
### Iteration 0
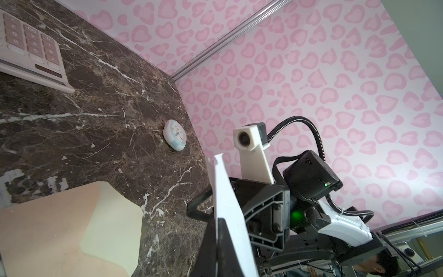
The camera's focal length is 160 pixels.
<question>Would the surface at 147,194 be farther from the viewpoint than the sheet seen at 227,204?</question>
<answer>Yes</answer>

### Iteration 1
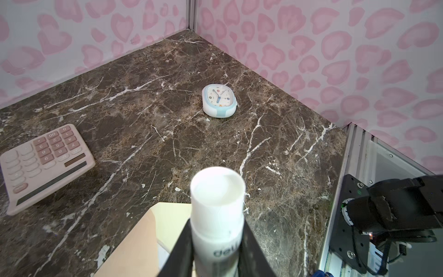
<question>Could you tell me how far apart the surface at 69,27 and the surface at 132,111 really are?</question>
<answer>243 millimetres</answer>
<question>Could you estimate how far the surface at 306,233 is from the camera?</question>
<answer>324 millimetres</answer>
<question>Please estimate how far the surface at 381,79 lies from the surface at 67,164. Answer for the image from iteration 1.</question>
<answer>779 millimetres</answer>
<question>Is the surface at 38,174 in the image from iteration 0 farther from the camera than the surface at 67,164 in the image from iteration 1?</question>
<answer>No</answer>
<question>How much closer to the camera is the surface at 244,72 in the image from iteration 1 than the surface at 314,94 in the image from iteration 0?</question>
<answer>134 millimetres</answer>
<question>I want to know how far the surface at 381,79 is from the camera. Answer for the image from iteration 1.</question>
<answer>436 millimetres</answer>
